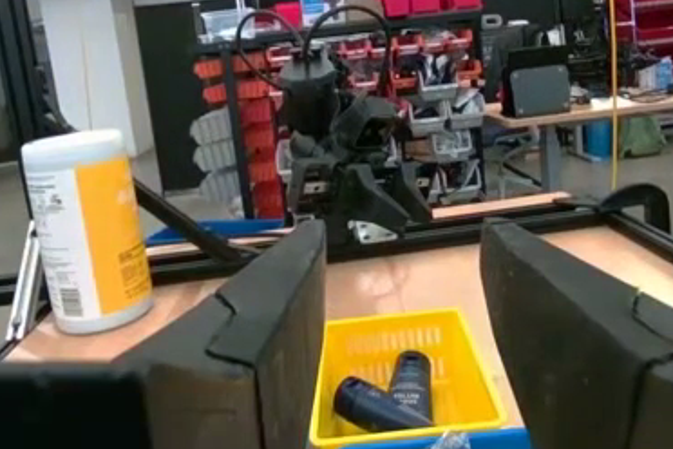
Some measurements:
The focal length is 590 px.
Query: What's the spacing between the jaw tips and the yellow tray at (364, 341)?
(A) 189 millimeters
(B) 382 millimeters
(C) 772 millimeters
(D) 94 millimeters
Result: B
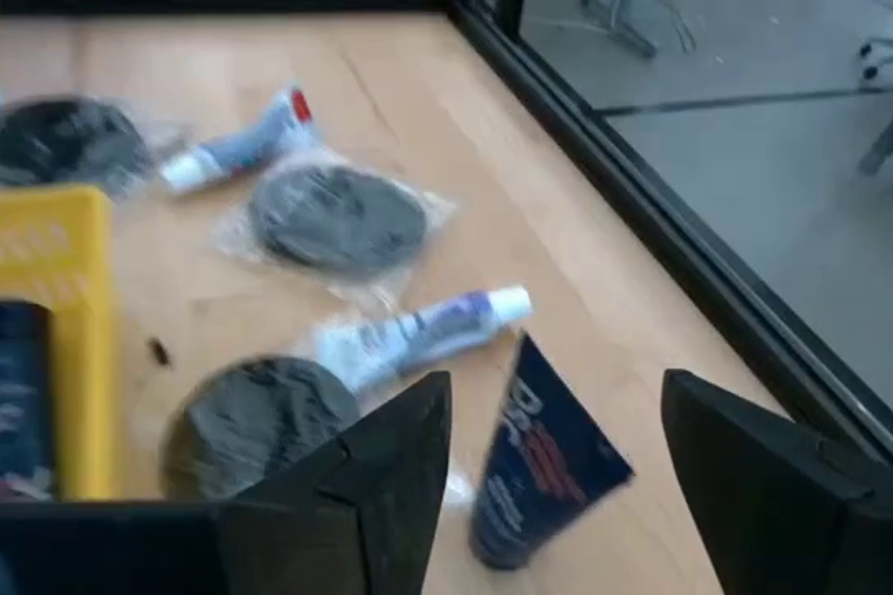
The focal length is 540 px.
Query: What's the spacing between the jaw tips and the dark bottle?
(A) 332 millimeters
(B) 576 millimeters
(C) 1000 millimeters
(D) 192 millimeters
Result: D
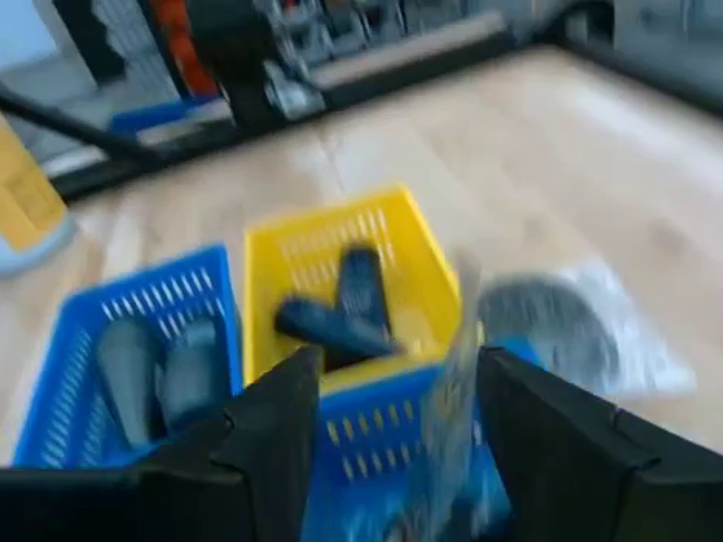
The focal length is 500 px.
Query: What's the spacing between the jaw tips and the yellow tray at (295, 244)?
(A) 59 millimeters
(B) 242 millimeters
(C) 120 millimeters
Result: B
